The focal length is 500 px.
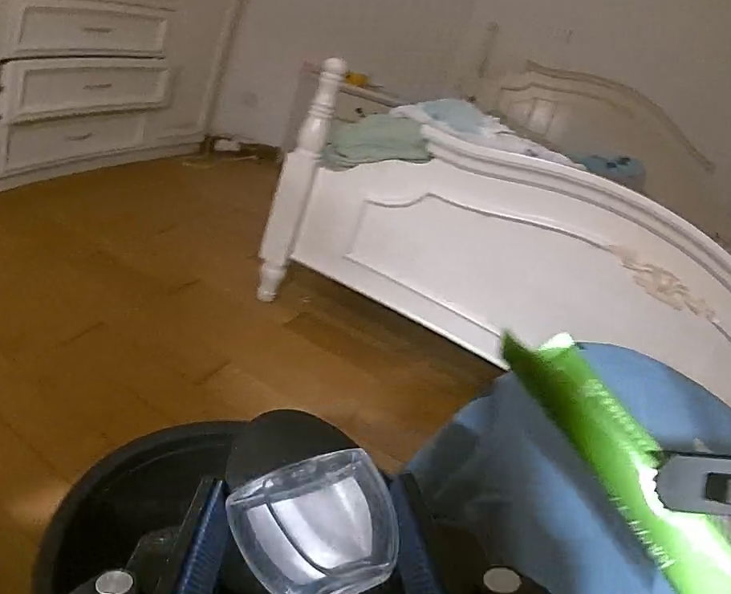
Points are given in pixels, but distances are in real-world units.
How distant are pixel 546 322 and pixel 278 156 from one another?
2071 mm

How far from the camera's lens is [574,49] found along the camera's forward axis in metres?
2.677

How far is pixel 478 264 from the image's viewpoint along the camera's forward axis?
47.46 inches

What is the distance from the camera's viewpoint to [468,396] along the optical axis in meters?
1.363

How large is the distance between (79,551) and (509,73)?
328.5cm

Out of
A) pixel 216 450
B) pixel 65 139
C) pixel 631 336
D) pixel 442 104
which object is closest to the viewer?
pixel 216 450

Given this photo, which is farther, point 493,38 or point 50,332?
point 493,38

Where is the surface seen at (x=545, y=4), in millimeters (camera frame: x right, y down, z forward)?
(1196, -1913, 2644)

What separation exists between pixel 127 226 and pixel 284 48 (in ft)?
5.334

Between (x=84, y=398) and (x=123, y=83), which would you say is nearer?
(x=84, y=398)

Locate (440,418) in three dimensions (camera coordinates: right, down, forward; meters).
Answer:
(0.193, 0.303, 1.224)

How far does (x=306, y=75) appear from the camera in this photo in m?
2.698

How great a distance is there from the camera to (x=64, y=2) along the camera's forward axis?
1338mm

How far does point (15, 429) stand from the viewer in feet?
2.330

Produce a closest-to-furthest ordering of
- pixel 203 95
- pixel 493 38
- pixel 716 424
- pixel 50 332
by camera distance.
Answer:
pixel 716 424 < pixel 50 332 < pixel 203 95 < pixel 493 38

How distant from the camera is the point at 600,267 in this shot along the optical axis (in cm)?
109.6

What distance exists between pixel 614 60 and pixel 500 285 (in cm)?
242.2

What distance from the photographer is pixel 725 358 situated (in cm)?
102.7

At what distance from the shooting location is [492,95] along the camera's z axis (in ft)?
9.699

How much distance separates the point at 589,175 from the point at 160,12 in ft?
6.137

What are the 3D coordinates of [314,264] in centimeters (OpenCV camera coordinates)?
(-13.8, -9.0, 136.3)

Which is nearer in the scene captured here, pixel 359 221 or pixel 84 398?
pixel 84 398

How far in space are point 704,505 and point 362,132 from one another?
1.205m
